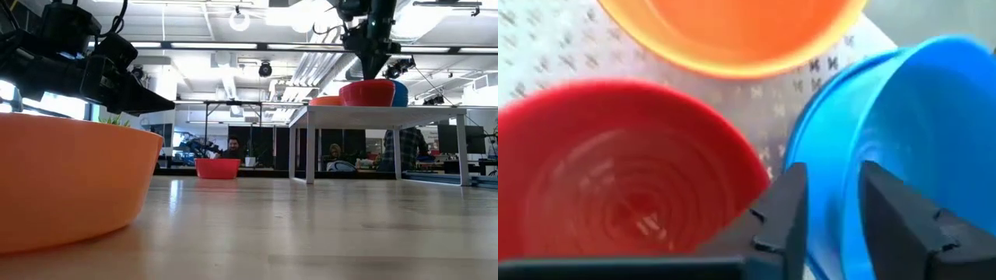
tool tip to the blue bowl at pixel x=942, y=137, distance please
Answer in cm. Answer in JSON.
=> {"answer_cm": 8}
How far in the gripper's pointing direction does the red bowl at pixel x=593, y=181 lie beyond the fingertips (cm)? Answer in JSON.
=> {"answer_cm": 5}
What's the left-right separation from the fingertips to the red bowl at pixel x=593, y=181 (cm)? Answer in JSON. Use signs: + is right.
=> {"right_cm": -11}
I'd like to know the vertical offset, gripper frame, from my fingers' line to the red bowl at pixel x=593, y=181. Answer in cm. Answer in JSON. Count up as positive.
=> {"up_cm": -3}
